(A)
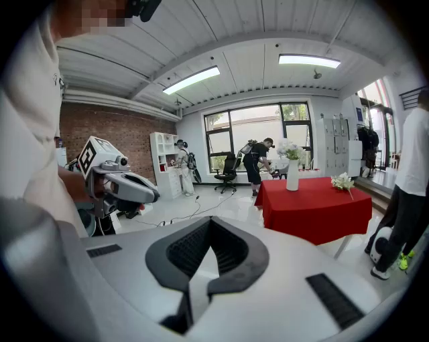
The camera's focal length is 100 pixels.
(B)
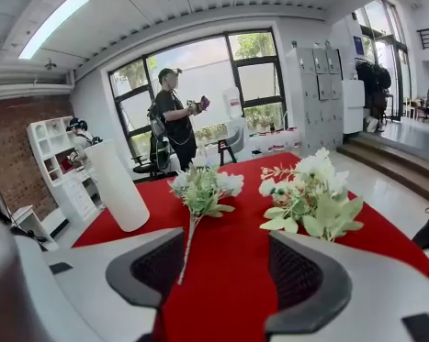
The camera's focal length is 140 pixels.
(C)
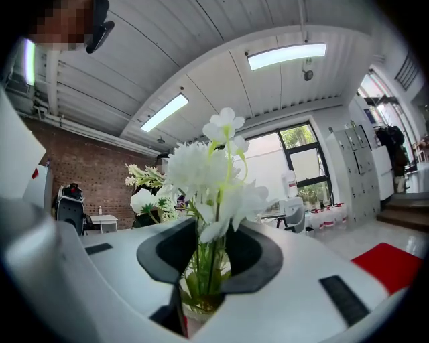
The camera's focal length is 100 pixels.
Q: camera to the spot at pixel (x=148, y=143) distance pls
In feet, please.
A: 9.7 feet
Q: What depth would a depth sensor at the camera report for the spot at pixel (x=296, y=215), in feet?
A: 3.8 feet
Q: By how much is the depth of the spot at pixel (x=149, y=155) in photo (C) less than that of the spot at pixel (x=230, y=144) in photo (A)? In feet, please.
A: 1.8 feet
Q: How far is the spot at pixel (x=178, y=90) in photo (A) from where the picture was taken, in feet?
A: 7.3 feet
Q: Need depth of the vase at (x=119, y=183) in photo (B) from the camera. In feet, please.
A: 1.0 feet
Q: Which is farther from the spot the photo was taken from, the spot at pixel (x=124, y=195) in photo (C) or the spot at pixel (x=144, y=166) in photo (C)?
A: The spot at pixel (x=144, y=166) in photo (C)
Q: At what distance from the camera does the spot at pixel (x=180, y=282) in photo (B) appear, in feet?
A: 0.6 feet
